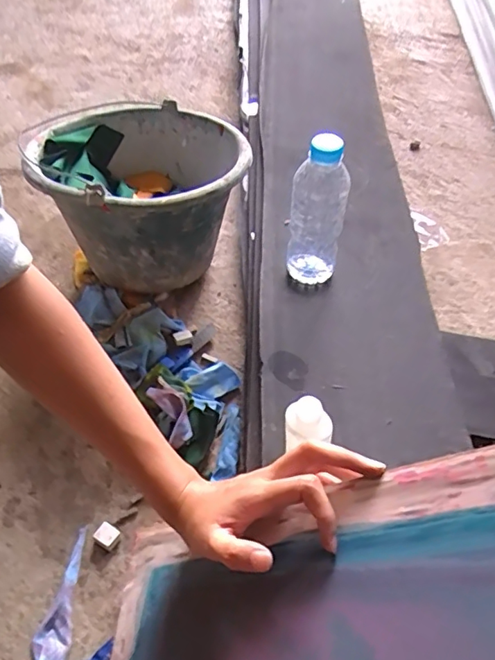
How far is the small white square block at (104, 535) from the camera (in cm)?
47.6
